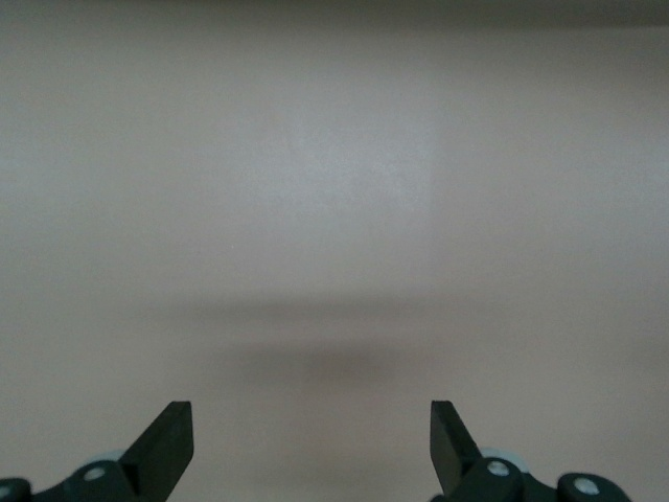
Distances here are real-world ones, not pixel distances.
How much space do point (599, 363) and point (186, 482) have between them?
620 millimetres

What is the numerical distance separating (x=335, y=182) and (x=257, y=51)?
20.5cm

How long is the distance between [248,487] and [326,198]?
16.89 inches

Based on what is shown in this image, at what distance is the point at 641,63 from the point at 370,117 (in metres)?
0.388

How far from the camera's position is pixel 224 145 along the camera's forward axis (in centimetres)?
55.3

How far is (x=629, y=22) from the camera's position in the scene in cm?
55.9

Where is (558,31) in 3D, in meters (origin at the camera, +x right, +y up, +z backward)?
(0.307, 0.310, -0.557)

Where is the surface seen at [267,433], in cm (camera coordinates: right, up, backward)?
(-10.1, -25.4, -57.6)

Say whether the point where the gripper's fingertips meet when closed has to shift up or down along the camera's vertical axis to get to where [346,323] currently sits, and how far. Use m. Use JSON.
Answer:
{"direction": "down", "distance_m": 0.033}

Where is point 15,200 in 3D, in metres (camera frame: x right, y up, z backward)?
(-0.441, 0.076, -0.549)

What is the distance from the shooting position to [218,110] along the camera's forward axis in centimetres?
55.0

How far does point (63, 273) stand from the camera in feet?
1.824

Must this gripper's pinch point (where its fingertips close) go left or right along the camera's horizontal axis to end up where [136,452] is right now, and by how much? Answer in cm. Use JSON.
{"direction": "left", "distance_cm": 4.7}

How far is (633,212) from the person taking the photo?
22.57 inches

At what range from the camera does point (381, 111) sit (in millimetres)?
556

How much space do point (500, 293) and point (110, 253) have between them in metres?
0.548

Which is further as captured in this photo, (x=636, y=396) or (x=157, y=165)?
(x=636, y=396)

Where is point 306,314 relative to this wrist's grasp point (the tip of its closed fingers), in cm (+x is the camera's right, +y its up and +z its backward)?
(-3.3, -2.0, -40.4)

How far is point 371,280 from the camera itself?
22.37 inches

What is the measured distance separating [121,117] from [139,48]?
0.314 ft

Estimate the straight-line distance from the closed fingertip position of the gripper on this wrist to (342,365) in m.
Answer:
0.420

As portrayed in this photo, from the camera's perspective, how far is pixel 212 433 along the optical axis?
573mm

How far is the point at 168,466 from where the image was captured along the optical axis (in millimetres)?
130
